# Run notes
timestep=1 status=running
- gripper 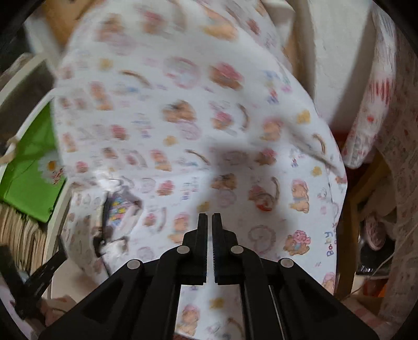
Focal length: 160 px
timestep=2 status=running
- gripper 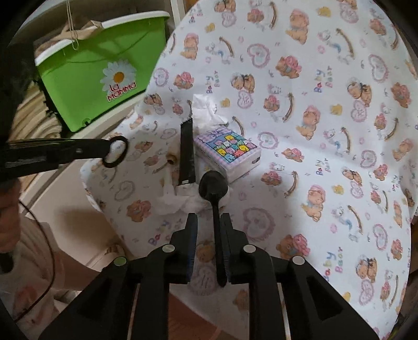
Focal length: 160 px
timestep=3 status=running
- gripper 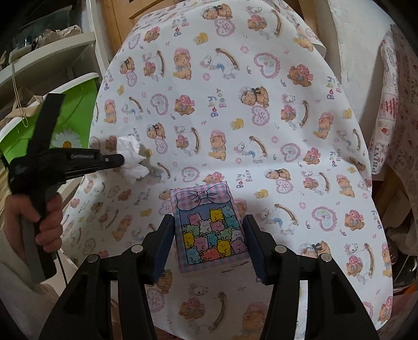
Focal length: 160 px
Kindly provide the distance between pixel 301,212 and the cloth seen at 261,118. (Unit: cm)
13.4
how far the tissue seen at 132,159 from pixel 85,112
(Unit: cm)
38.0
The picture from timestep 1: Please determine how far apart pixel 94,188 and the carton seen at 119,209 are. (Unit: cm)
17.4
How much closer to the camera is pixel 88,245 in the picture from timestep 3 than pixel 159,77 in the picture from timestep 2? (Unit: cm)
4.2
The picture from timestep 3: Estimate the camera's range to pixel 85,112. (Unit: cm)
39.1
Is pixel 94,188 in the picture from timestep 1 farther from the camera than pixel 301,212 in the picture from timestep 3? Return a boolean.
true
